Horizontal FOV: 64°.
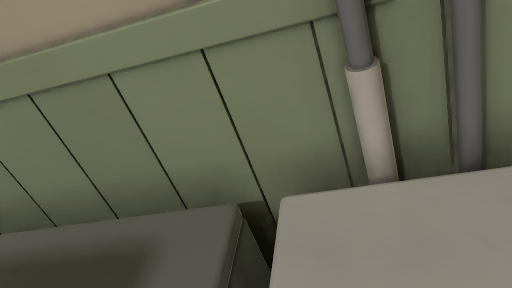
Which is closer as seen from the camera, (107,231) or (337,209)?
(337,209)

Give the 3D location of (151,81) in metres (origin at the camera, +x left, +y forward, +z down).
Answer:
(0.091, 0.356, -0.054)

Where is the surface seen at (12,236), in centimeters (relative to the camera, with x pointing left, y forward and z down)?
(26.7, 45.0, 10.1)

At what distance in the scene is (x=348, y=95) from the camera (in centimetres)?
33.7

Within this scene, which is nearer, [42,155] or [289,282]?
[289,282]

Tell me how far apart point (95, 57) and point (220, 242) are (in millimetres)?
187

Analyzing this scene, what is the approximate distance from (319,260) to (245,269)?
95 mm

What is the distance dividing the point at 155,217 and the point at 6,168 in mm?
192

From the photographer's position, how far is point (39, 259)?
402 millimetres

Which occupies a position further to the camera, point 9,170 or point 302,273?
point 9,170

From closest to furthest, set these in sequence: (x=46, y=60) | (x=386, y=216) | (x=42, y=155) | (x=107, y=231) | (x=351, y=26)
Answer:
(x=351, y=26)
(x=386, y=216)
(x=46, y=60)
(x=107, y=231)
(x=42, y=155)

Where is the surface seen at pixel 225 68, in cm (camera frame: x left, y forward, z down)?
(2.5, 33.8, -6.2)

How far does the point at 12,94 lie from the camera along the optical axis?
38.0 centimetres

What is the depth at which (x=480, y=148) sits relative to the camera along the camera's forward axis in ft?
1.050

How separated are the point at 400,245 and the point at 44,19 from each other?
329 millimetres

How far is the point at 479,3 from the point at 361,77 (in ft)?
0.276

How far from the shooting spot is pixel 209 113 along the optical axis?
368 mm

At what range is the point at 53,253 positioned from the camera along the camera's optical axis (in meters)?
0.403

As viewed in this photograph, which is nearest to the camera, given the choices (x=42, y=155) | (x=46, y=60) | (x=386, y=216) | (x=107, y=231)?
(x=386, y=216)

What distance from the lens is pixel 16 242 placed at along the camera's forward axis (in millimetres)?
438

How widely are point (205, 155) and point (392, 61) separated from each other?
0.625 ft

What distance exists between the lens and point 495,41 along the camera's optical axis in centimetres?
29.4

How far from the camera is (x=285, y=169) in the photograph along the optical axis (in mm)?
395
